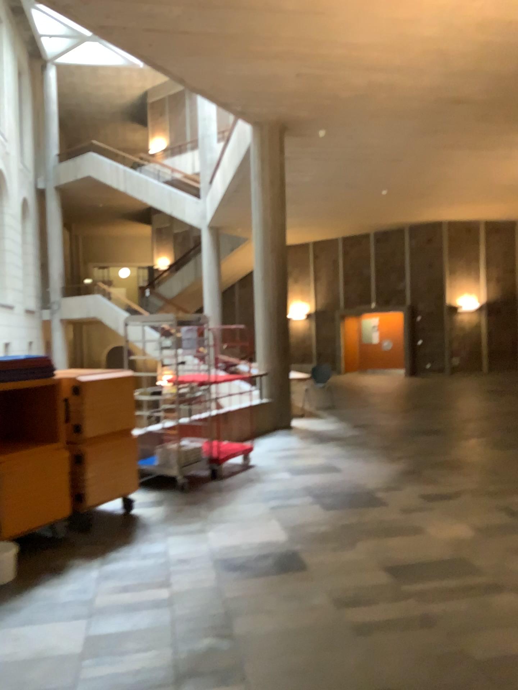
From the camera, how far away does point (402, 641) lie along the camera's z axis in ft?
9.33

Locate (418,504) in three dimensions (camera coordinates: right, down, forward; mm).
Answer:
(1358, 1384, 4883)

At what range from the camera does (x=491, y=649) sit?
2.75 m

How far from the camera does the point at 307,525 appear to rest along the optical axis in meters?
4.55

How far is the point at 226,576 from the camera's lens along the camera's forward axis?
366 cm

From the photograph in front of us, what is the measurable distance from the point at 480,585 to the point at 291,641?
131cm

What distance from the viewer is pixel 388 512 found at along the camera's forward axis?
4.74 meters

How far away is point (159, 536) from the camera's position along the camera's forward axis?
14.5ft

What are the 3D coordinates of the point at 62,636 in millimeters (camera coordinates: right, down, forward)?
(-1038, 1539, 2982)

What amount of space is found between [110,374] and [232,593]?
2117 millimetres

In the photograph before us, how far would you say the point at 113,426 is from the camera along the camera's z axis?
4.85 meters

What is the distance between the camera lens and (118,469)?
16.1ft

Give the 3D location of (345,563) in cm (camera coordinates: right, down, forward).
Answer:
(57, 149, 383)

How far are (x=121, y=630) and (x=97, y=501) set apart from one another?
1.78 m

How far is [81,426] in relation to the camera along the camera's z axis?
4562 millimetres
